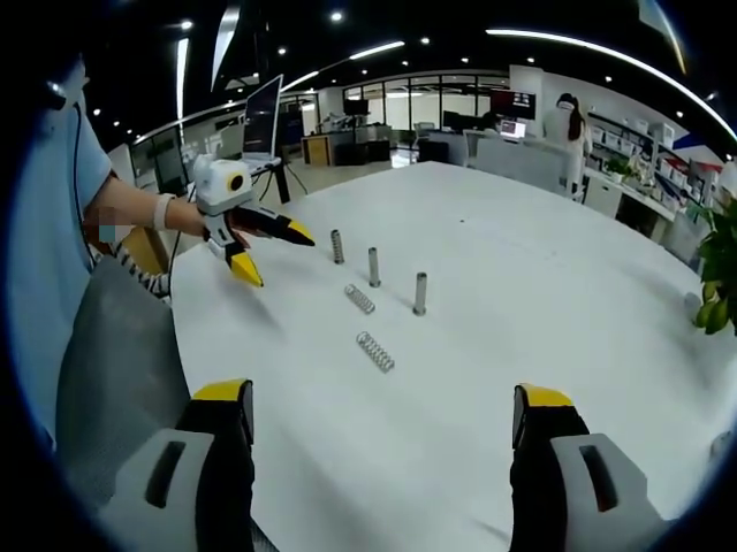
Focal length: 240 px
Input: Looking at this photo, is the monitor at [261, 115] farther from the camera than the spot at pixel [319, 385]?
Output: yes
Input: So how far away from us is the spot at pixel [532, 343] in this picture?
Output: 0.250 metres
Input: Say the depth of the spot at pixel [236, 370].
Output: 0.239 metres
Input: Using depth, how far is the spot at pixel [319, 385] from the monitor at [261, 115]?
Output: 0.712 metres
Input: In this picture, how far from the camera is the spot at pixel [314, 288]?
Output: 0.357 metres
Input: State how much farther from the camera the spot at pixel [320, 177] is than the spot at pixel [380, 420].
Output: 3.672 metres
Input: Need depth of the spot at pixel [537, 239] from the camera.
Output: 0.453 metres
